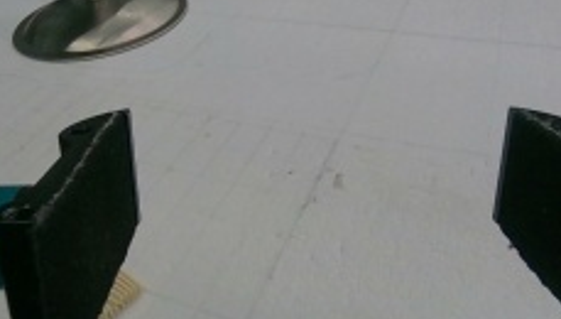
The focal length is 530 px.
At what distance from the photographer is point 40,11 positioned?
1.502 feet

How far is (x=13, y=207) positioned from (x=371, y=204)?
200 mm

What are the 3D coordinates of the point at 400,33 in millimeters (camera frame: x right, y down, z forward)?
(86, -91, 380)

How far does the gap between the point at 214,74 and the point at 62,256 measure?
29.4 cm

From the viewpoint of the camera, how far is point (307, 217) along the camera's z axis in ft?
0.819

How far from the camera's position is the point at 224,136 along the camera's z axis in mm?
303

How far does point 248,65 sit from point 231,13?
0.288ft

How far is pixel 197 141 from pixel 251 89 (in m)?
0.058

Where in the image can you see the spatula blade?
(118,298)

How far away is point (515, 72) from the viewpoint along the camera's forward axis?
328 millimetres

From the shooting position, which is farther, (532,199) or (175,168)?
(175,168)

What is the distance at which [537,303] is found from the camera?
20.8 centimetres

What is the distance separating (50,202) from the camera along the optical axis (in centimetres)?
7.0

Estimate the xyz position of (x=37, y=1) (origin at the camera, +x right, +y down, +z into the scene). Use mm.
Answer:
(-232, -151, 491)

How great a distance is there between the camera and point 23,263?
0.066 meters

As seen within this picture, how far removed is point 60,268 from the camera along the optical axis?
72 mm

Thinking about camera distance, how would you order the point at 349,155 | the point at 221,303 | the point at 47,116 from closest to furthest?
the point at 221,303 → the point at 349,155 → the point at 47,116

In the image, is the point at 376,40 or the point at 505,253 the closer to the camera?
the point at 505,253
